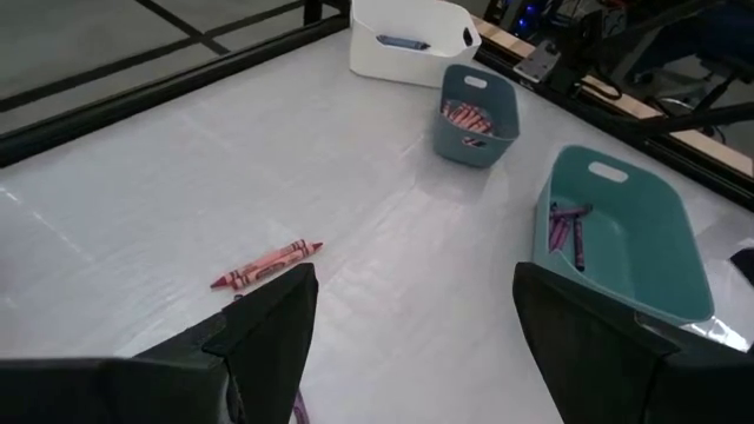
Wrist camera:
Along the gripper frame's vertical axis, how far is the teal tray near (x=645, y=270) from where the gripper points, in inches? Move 6.1 in down.
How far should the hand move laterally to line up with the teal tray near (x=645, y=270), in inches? That's 11.6 in to the right.
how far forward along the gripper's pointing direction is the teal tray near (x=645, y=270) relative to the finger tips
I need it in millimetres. Roughly 295 mm.
